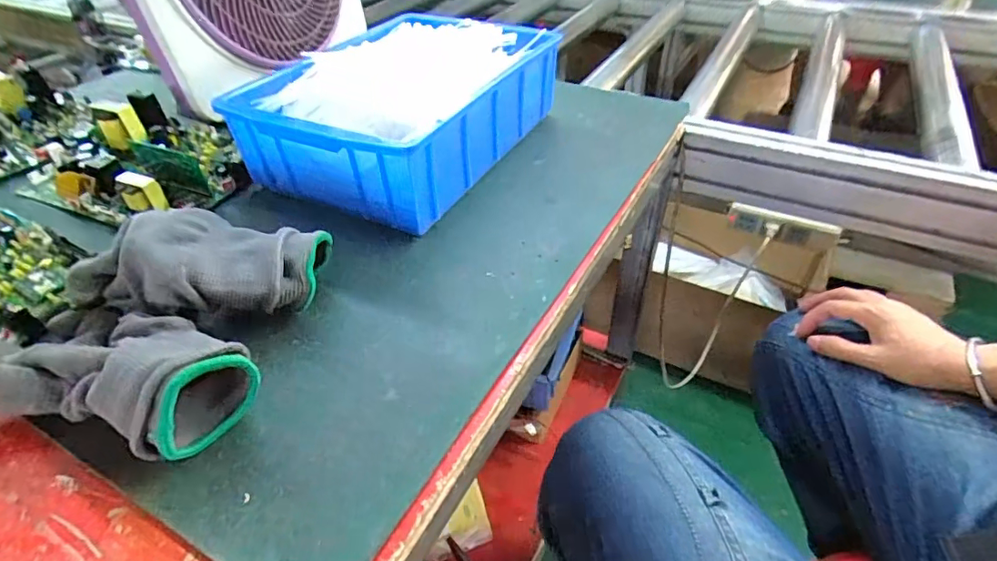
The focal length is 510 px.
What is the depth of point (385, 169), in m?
0.460
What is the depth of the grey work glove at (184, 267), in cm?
34.3
